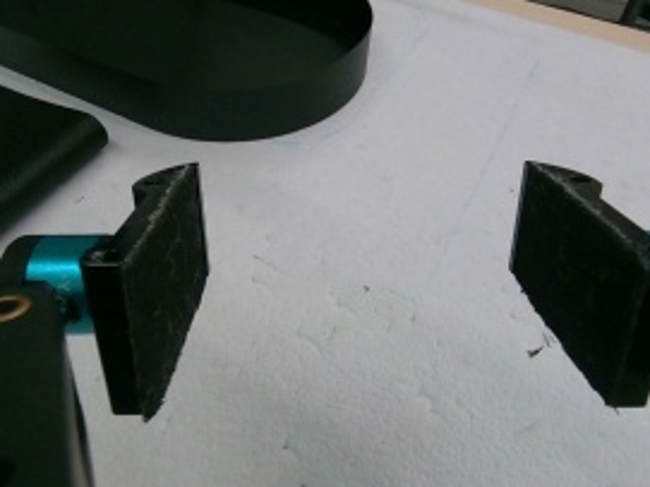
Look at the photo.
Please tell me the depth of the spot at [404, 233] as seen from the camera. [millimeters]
220 mm, roughly.

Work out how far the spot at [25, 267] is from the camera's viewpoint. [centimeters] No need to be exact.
Close to 8 cm.

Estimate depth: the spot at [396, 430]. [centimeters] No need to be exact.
That's 17 cm.

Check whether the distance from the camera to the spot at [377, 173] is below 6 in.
no

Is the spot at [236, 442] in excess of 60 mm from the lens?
yes

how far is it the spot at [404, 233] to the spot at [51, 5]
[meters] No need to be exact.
I'd say 0.28 m.

